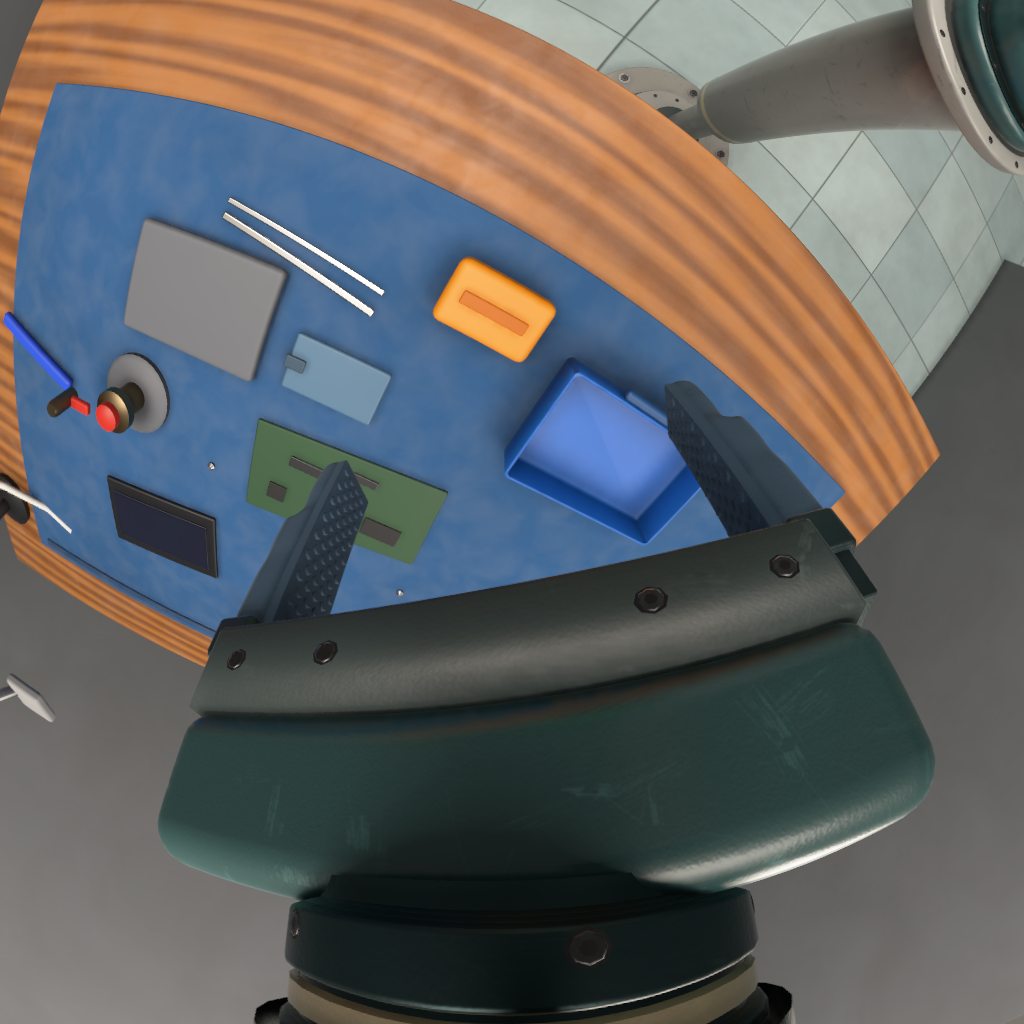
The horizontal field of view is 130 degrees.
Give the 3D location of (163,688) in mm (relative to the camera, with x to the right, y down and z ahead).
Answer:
(-910, 461, 869)

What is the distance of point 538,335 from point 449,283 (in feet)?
0.279

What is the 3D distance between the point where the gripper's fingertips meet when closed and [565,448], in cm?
30.3

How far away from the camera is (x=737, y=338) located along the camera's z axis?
1.242ft

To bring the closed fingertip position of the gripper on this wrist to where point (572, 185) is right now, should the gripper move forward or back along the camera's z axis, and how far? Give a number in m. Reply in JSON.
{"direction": "forward", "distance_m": 0.147}

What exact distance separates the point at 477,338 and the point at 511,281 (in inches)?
2.19

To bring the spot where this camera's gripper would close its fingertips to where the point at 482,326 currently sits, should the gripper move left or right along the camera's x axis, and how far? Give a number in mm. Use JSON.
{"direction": "left", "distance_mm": 22}

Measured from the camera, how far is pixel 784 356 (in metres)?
0.387

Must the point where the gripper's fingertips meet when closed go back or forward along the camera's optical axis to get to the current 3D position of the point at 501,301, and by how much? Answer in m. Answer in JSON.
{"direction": "forward", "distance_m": 0.184}

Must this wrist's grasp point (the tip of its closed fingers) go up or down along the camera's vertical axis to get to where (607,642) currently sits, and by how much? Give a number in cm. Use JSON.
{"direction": "down", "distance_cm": 4.0}

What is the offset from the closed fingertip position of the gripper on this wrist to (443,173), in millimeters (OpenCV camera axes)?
(-53, -250, 139)

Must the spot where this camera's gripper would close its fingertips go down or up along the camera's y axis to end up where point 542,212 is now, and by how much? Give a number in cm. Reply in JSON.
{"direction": "up", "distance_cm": 22.2}

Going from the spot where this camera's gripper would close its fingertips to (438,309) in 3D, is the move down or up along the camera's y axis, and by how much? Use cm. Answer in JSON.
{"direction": "up", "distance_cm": 14.1}

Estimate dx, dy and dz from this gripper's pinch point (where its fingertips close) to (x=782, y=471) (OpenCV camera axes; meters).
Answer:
(0.064, 0.014, -0.061)

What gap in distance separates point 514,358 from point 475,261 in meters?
0.089

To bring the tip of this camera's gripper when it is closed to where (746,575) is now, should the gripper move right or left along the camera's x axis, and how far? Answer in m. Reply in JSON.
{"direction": "right", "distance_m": 0.035}

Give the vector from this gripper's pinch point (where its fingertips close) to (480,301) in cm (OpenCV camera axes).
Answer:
(-2.3, -14.4, 18.1)

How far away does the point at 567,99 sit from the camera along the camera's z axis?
0.251 meters

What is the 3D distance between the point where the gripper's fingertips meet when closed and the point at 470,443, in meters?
0.299

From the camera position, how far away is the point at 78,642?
0.771 metres
